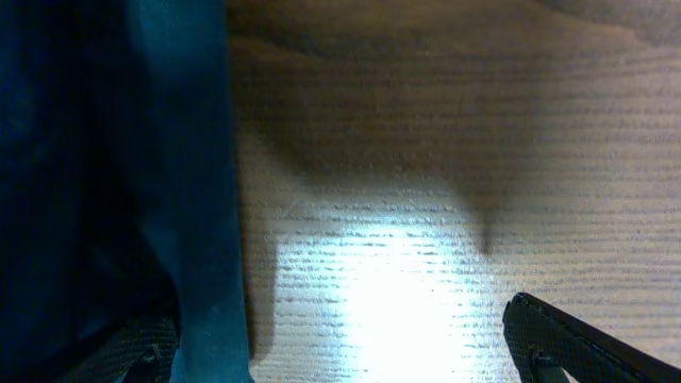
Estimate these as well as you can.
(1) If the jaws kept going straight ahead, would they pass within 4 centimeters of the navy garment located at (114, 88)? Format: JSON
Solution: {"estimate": false}
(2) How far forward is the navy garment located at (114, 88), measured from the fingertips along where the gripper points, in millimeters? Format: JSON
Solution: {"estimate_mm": 26}
